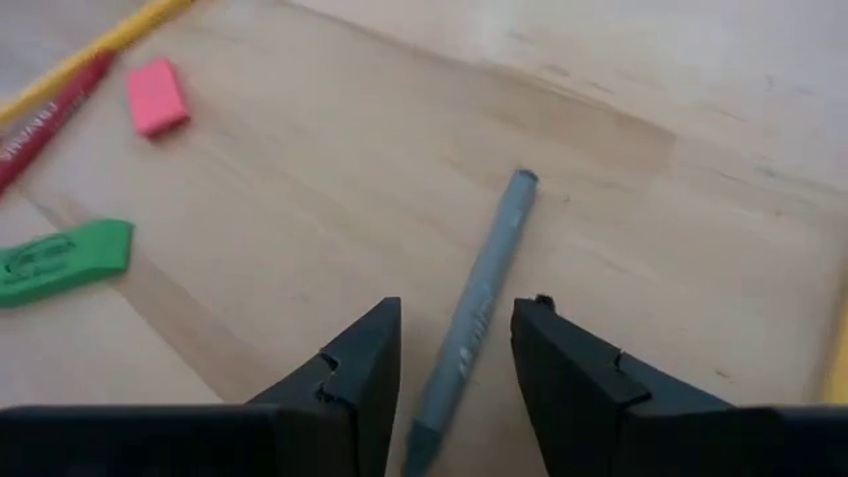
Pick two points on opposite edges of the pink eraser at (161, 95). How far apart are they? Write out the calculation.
True span ≈ 2.2 cm
Edges: (130, 109), (182, 87)
Span in the image = sqrt((182 - 130)^2 + (109 - 87)^2) = 56 px
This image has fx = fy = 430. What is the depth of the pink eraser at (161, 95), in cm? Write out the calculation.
Depth = focal length * true span / span in the image = 430 * 2.2 / 56 = 16.9 cm
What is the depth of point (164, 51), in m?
0.198
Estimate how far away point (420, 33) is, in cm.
17.1
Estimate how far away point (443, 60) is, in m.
0.161
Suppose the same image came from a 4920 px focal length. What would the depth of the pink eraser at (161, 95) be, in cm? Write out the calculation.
Depth = focal length * true span / span in the image = 4920 * 2.2 / 56 = 193.3 cm
